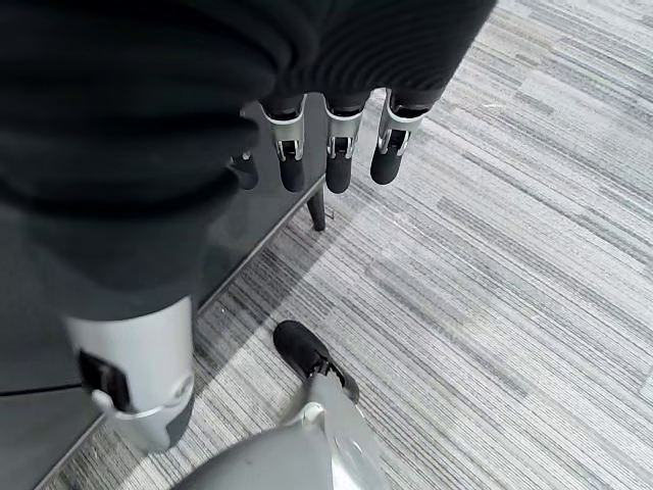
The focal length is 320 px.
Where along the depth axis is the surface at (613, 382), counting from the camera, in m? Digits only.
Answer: 0.53
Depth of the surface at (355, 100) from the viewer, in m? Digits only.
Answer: 0.10
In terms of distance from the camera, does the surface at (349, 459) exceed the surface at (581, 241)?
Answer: nope
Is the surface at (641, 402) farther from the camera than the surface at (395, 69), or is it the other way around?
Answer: surface at (641, 402)
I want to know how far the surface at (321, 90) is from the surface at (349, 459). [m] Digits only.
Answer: 0.21
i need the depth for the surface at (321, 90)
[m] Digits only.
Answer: 0.08
